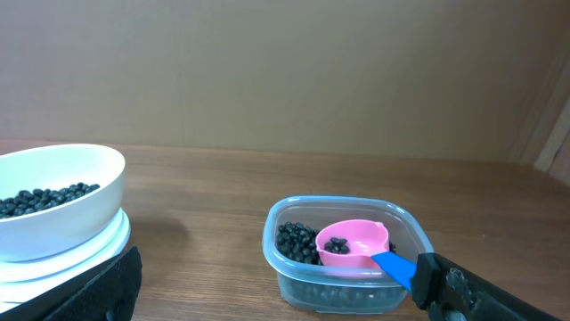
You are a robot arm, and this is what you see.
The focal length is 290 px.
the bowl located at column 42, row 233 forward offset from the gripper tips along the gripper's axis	5.2 in
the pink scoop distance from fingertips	9.8 in
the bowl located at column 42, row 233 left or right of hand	left
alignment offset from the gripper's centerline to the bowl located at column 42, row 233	left 8.5 in, down 3.7 in
